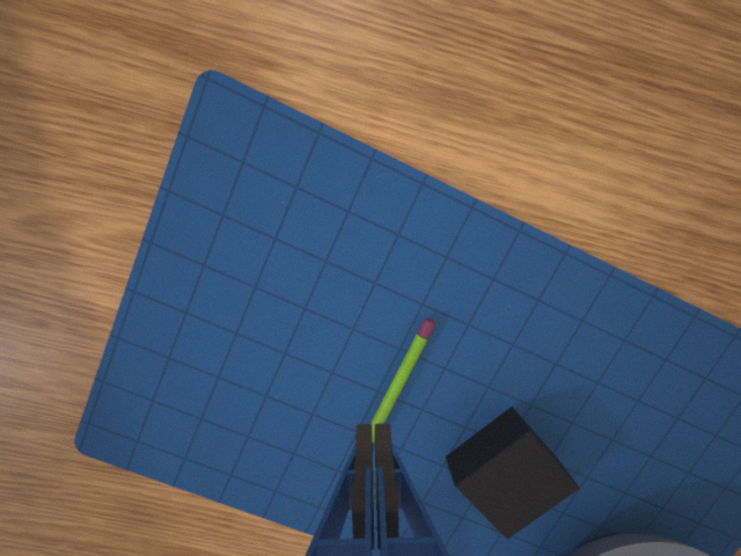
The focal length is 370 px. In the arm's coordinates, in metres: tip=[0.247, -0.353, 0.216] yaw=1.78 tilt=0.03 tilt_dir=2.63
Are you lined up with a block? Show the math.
Block: pixel (510, 474)
Going straight down, the gripper lands at: (367, 329)
Gap right in the image ≈ 0.095 m
Gap up in the image ≈ -0.097 m
Image right, in the arm's axes = (cos(yaw), sin(yaw)) = (cos(1.78), sin(1.78)) = (-0.208, 0.978)
Image up, in the arm's axes = (-sin(yaw), cos(yaw)) = (-0.978, -0.208)
Move = gap right × image right + gap up × image up = 0.095 × (-0.208, 0.978) + (-0.097) × (-0.978, -0.208) = (0.075, 0.113) m
Target = tip + move = (0.247, -0.353) + (0.075, 0.113) = (0.322, -0.240) m
Length of the move = √(0.075² + 0.113²) = 0.136 m
Lined up (within 0.02 m)? 0.136 ≥ 0.02, so no
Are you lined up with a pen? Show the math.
Pen: pixel (403, 373)
Going straight down, the gripper lands at: (367, 329)
Gap right in the image ≈ 0.024 m
Gap up in the image ≈ -0.031 m
Image right, in the arm's axes = (cos(yaw), sin(yaw)) = (cos(1.78), sin(1.78)) = (-0.208, 0.978)
Image up, in the arm's axes = (-sin(yaw), cos(yaw)) = (-0.978, -0.208)
Move = gap right × image right + gap up × image up = 0.024 × (-0.208, 0.978) + (-0.031) × (-0.978, -0.208) = (0.025, 0.030) m
Target = tip + move = (0.247, -0.353) + (0.025, 0.030) = (0.272, -0.323) m
Length of the move = √(0.025² + 0.030²) = 0.039 m
Lined up (within 0.02 m)? 0.039 ≥ 0.02, so no
